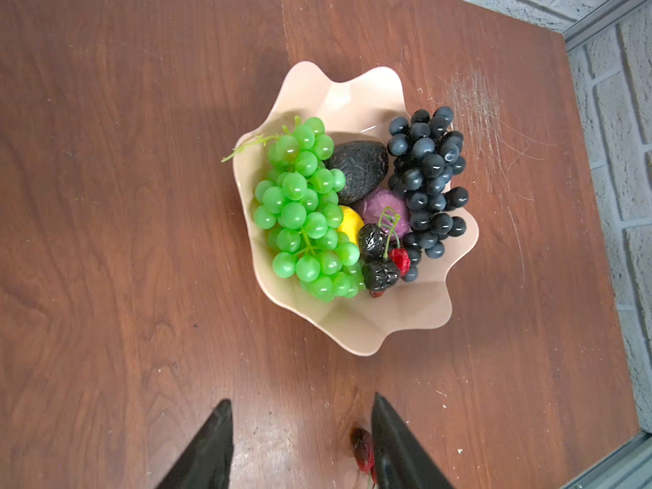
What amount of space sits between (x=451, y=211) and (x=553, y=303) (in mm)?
302

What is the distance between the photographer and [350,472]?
277 millimetres

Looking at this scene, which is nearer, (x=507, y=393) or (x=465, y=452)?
(x=465, y=452)

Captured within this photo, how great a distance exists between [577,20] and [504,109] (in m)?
0.290

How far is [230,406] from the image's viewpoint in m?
0.092

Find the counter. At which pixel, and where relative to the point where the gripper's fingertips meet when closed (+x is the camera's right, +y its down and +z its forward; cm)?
(88, 211), offset (-18.4, -7.8, 11.5)

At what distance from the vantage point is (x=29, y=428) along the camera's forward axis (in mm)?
176

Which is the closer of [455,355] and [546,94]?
[455,355]

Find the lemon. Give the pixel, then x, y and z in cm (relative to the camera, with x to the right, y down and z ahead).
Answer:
[350, 222], at (2.0, -1.8, 24.9)

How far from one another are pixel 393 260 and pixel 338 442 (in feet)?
0.595

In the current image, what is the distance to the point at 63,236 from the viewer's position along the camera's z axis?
0.198m

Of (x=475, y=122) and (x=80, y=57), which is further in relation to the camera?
(x=475, y=122)

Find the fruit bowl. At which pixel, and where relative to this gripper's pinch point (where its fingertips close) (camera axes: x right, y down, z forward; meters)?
[348, 326], offset (0.027, 0.014, 0.150)

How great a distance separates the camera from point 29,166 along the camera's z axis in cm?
19.5

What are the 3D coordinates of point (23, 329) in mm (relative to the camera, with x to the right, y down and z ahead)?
(-221, 58, 182)

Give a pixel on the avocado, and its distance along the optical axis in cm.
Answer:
[360, 168], 25.5 cm

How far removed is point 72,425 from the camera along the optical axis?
0.613 ft

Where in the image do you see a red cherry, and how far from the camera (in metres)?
(401, 258), 0.254 metres

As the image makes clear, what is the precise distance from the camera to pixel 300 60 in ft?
1.024

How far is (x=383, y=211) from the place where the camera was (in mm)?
257

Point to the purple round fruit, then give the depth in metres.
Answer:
(379, 207), 0.269 metres

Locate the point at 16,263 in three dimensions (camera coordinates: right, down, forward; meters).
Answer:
(-0.229, 0.013, 0.184)

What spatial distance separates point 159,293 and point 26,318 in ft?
0.289
